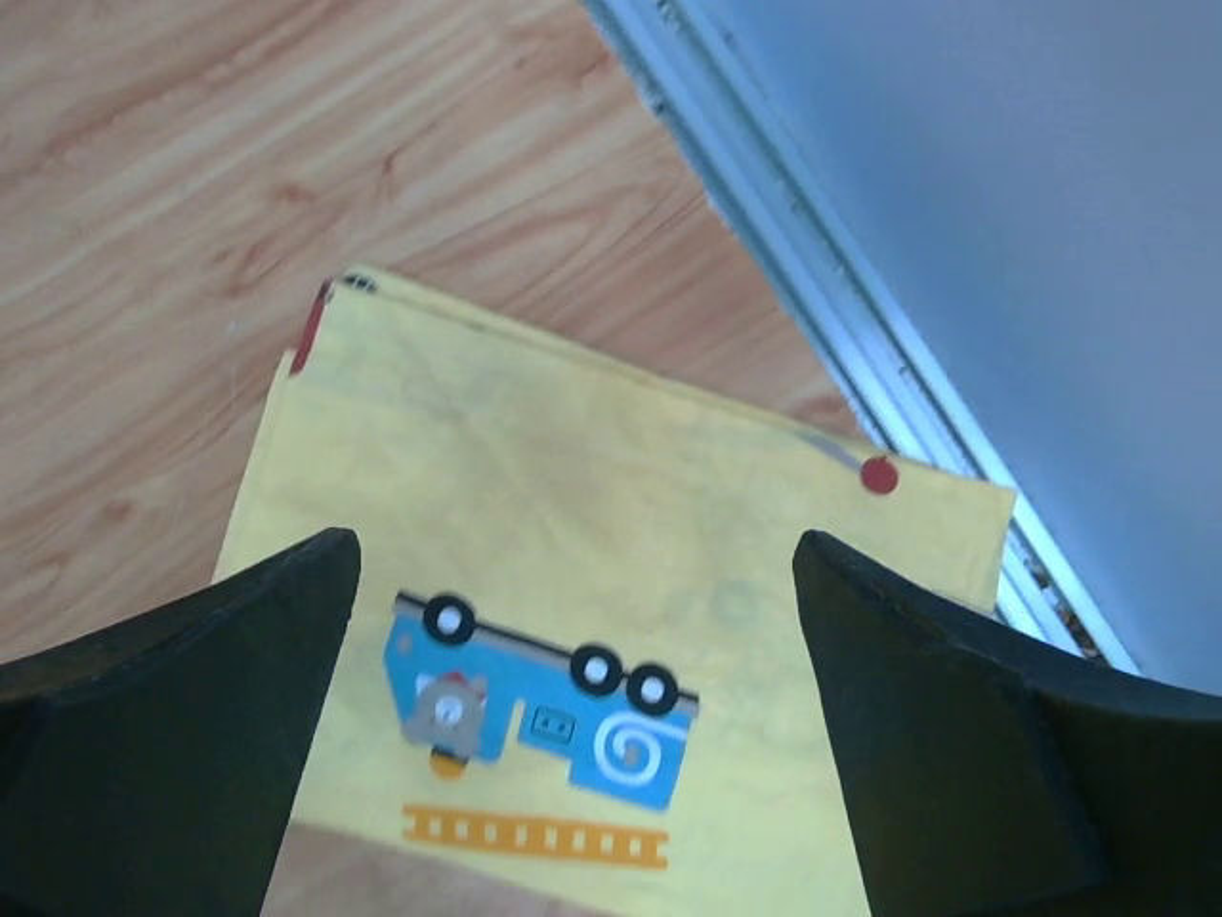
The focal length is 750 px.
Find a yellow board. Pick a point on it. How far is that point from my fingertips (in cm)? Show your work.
Where the fingertips would meet: pixel (573, 551), depth ≈ 14.9 cm
Yellow board: pixel (600, 501), depth ≈ 27.6 cm
Forward = object depth − fingertip depth = 27.6 − 14.9 = 12.7 cm
Right of the fingertips ≈ 0.5 cm
Down from the fingertips ≈ -0.2 cm
Total distance = √(forward² + right² + down²) = √(12.7² + 0.5² + (-0.2)²) = 12.7 cm
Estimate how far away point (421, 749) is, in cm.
26.4
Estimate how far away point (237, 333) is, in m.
0.291
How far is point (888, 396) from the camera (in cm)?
30.1
